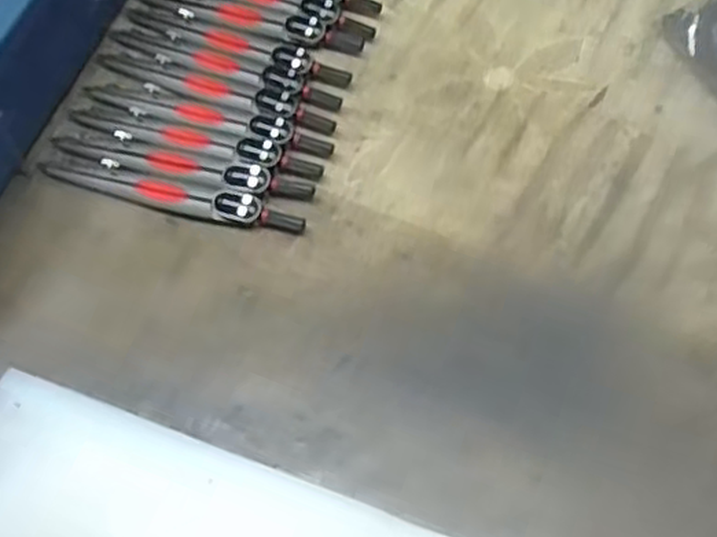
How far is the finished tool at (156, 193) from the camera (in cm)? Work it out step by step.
Edge pixels: (44, 174), (305, 222)
True size across the line of sight ≈ 12.4 cm
Apparent size = √((305 - 44)² + (222 - 174)²) = 265 px
Focal length ≈ 800 px
Distance = focal length · true size / apparent size = 800 · 12.4 / 265 = 37.4 cm
